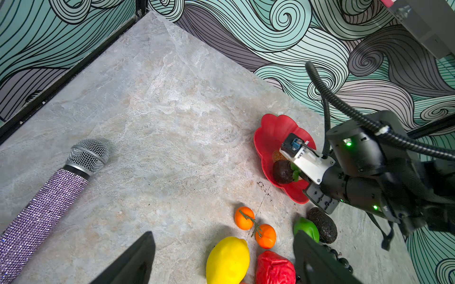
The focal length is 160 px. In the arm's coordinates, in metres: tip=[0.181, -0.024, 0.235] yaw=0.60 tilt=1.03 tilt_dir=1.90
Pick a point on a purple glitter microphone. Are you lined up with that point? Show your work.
Purple glitter microphone: pixel (49, 192)
Going straight down, the gripper lands at: (167, 240)
Offset right in the image: about -0.166 m
Offset up in the image: about 0.054 m
Image right, in the arm's axes = (cos(yaw), sin(yaw)) = (cos(0.60), sin(0.60)) = (0.825, 0.565)
Image up, in the arm's axes = (-sin(yaw), cos(yaw)) = (-0.565, 0.825)
Move = offset right * image right + offset up * image up = -0.166 * (0.825, 0.565) + 0.054 * (-0.565, 0.825) = (-0.167, -0.049) m
New position = tip + move = (0.181, -0.024) + (-0.167, -0.049) = (0.014, -0.073) m
Length of the move = sqrt((-0.167)^2 + (-0.049)^2) = 0.174 m
Lined up (within 0.02 m)? 0.174 >= 0.02, so no
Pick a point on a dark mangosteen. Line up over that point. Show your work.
Dark mangosteen: pixel (282, 172)
Going straight down, the gripper lands at: (167, 240)
Offset right in the image: about 0.245 m
Offset up in the image: about 0.137 m
Image right, in the arm's axes = (cos(yaw), sin(yaw)) = (cos(0.60), sin(0.60)) = (0.825, 0.565)
Image up, in the arm's axes = (-sin(yaw), cos(yaw)) = (-0.565, 0.825)
Move = offset right * image right + offset up * image up = 0.245 * (0.825, 0.565) + 0.137 * (-0.565, 0.825) = (0.125, 0.251) m
New position = tip + move = (0.181, -0.024) + (0.125, 0.251) = (0.306, 0.227) m
Length of the move = sqrt(0.125^2 + 0.251^2) = 0.280 m
Lined up before the move (within 0.02 m)? 0.280 >= 0.02, so no
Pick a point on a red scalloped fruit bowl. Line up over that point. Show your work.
Red scalloped fruit bowl: pixel (270, 132)
Going straight down, the gripper lands at: (167, 240)
Offset right in the image: about 0.268 m
Offset up in the image: about 0.276 m
Image right, in the arm's axes = (cos(yaw), sin(yaw)) = (cos(0.60), sin(0.60)) = (0.825, 0.565)
Image up, in the arm's axes = (-sin(yaw), cos(yaw)) = (-0.565, 0.825)
Move = offset right * image right + offset up * image up = 0.268 * (0.825, 0.565) + 0.276 * (-0.565, 0.825) = (0.065, 0.379) m
New position = tip + move = (0.181, -0.024) + (0.065, 0.379) = (0.246, 0.355) m
Length of the move = sqrt(0.065^2 + 0.379^2) = 0.385 m
Lined up before the move (within 0.02 m)? 0.385 >= 0.02, so no
